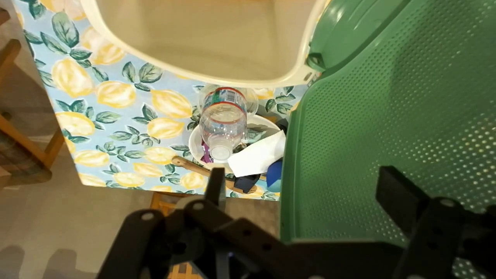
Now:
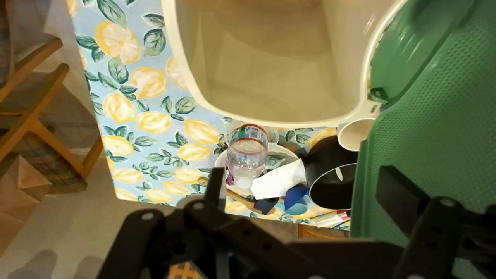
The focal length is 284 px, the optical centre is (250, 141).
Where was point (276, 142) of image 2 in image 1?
[255, 112]
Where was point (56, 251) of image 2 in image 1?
[22, 247]
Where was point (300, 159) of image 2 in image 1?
[281, 131]
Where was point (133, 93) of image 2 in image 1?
[87, 59]
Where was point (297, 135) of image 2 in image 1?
[278, 104]
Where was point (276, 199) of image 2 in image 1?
[258, 176]
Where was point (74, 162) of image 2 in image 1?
[35, 150]
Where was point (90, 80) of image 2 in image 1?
[32, 43]
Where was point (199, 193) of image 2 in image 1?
[175, 175]
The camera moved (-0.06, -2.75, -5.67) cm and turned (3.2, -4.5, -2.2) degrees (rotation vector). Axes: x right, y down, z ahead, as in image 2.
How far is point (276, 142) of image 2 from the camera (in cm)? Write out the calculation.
In image 1: (255, 112)
Lens distortion: small
Corrected for the turn = (255, 112) rotated by (-3.2, 4.5, 2.2) degrees = (278, 129)
Disparity in y = 129 - 142 = -13 px
Pixels from centre = 129 - 141 = -12 px
Depth = (focal length * move down - pixels from centre * move ahead) / disparity = (284 * (-2.75) - (-12) * (-5.67)) / (-13) = (-781 - 68.04) / (-13) = -849.04 / (-13) = 65.3 cm
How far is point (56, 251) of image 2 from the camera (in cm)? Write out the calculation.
In image 1: (22, 247)
Lens distortion: small
Corrected for the turn = (22, 247) rotated by (-3.2, 4.5, 2.2) degrees = (48, 251)
Disparity in x = 48 - 56 = -8 px, too small to triangulate
Estimated depth ~ 152.9 cm
